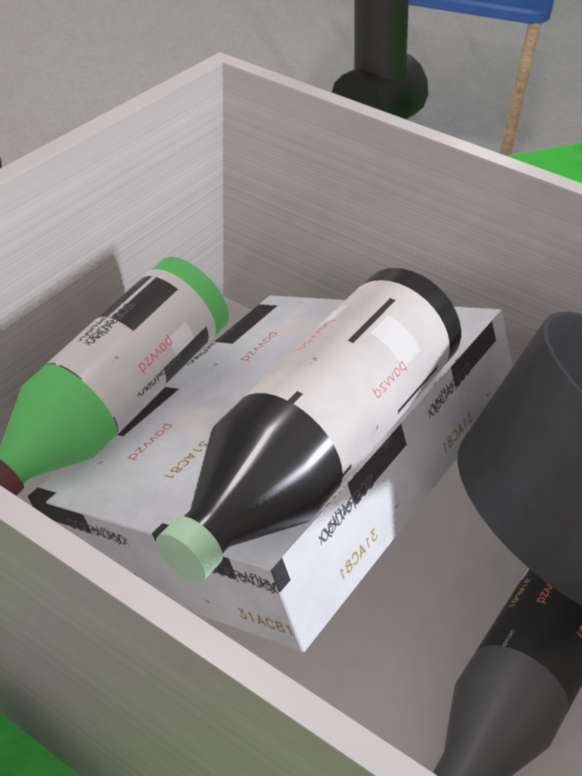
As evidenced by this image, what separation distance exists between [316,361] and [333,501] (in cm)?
7.6

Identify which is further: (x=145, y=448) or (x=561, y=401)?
(x=145, y=448)

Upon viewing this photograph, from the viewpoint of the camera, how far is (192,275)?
0.638 meters

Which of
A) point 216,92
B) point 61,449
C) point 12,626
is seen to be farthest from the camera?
point 216,92

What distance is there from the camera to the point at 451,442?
0.599 metres

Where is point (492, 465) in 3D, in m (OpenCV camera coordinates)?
(0.113, 0.044, 0.532)

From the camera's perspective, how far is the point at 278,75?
0.684m

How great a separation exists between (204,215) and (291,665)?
365mm

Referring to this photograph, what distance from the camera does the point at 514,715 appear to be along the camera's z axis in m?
0.507

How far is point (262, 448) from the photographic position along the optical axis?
45.6 cm

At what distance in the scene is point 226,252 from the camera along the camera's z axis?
0.810 metres

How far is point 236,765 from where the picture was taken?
383mm

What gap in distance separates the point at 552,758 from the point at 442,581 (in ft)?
0.427

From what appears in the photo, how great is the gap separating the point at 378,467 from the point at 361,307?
9.1 cm

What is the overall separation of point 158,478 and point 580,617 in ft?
0.857

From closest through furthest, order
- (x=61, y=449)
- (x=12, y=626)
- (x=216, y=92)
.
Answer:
(x=12, y=626) → (x=61, y=449) → (x=216, y=92)

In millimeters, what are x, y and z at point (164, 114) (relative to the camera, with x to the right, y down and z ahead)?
(-89, -192, 666)

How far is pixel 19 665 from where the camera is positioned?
48.2cm

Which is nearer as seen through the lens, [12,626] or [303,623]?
[12,626]

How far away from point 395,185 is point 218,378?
0.184 metres

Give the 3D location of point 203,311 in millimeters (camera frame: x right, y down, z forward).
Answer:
(-59, -51, 636)

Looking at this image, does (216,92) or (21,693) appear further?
(216,92)

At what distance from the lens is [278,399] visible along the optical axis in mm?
474
